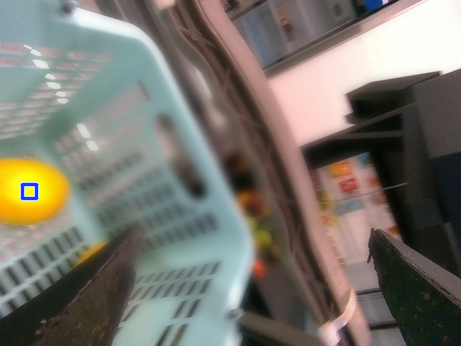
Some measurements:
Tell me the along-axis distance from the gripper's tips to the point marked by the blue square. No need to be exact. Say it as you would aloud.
Six inches.

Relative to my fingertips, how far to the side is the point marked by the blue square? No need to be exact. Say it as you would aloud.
Left eight inches.

